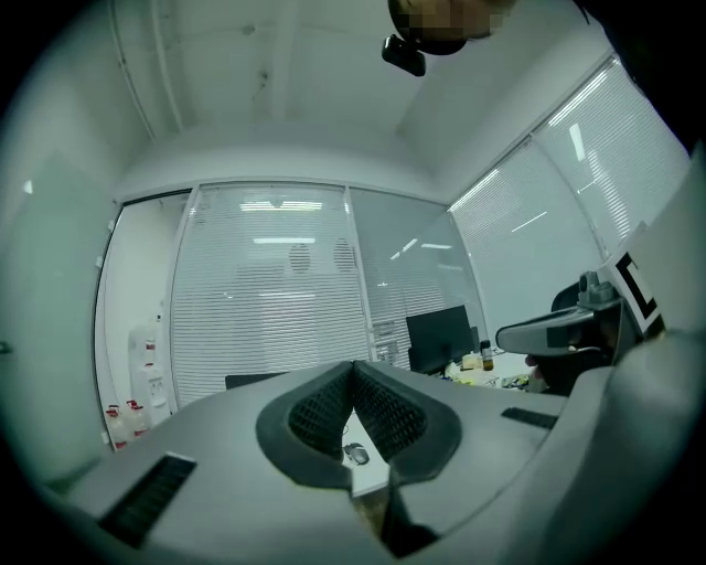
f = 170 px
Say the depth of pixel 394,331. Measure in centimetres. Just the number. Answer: 118.3
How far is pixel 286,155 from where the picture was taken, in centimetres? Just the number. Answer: 133.3
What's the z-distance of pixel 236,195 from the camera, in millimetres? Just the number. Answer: 1123
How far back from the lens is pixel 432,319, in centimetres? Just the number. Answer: 114.0
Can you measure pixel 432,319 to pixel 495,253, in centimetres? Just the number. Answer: 111.4
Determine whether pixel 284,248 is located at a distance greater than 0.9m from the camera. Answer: yes
